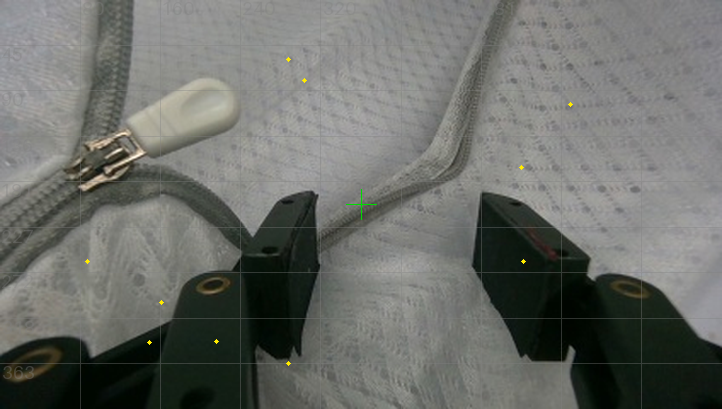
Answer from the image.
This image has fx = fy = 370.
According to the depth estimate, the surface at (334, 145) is 13.0 centimeters from the camera.
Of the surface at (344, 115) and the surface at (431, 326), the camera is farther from the surface at (344, 115).
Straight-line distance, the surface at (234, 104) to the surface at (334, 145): 6.3 centimeters.
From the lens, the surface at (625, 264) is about 10.7 centimeters away.
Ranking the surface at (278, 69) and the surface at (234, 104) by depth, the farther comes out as the surface at (278, 69).
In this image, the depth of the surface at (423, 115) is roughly 13.5 centimeters.
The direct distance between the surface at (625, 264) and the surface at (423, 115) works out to 8.0 centimeters.
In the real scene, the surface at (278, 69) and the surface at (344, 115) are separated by 3.5 centimeters, point to point.
